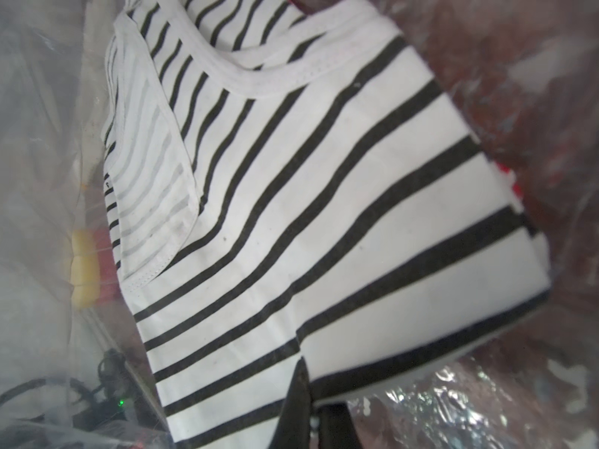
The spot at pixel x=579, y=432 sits 8.2 centimeters from the camera.
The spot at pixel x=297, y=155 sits 9.5 centimeters from the camera.
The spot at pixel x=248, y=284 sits 12.5 centimeters from the camera.
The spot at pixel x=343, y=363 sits 8.3 centimeters from the camera.
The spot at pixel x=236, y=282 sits 12.9 centimeters from the camera.
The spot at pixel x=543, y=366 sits 8.7 centimeters from the camera.
